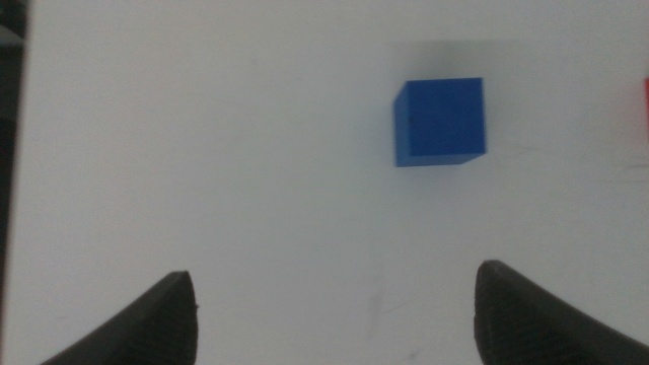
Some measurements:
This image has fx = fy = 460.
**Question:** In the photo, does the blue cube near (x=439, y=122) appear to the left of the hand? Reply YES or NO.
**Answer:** NO

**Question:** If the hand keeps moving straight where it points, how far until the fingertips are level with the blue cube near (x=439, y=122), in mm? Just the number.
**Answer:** 184

